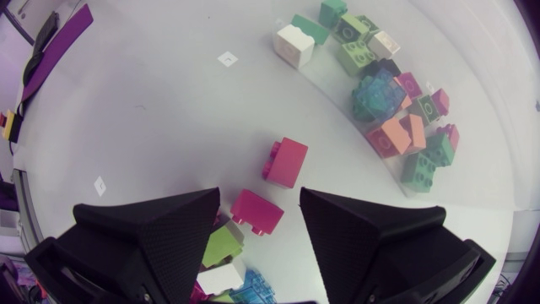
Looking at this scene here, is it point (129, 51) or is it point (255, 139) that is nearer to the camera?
point (255, 139)

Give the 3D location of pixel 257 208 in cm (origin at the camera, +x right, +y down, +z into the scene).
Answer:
(-0.3, 4.3, 12.1)

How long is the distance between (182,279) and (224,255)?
53 mm

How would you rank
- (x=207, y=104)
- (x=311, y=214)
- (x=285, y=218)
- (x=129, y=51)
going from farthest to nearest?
1. (x=129, y=51)
2. (x=207, y=104)
3. (x=285, y=218)
4. (x=311, y=214)

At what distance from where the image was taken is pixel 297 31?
5.91 inches

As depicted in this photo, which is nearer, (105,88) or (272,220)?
(272,220)

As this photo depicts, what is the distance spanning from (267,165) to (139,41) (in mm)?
241

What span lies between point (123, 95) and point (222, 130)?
0.442 feet

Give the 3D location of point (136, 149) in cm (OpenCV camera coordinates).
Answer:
(-12.5, 0.7, 16.1)

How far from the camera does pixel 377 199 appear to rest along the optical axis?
153 millimetres

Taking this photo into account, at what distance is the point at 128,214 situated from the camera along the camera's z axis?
45 mm

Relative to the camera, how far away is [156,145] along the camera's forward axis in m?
0.16

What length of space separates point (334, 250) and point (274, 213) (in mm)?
55

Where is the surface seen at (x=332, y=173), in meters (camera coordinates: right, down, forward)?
(0.062, 0.027, 0.159)

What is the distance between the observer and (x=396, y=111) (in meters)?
0.11

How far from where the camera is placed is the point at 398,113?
0.11 meters

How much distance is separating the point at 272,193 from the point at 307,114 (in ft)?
0.26

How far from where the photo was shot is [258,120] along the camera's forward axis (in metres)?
0.17

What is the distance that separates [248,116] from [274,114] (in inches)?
0.93

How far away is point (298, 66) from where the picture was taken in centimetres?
17.5

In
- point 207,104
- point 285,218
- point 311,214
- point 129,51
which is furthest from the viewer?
point 129,51

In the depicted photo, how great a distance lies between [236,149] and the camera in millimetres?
163
